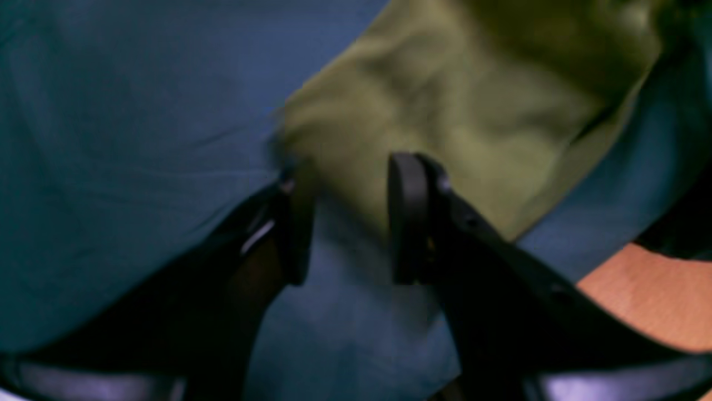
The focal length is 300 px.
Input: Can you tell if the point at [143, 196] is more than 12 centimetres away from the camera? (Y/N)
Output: Y
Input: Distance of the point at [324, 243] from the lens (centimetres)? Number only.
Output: 20.2
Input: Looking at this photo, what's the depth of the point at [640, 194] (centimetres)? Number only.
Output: 21.7
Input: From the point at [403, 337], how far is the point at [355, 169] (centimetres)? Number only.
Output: 11.6
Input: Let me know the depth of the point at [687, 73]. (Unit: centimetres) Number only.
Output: 22.0
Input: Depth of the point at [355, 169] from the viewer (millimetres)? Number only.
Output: 204
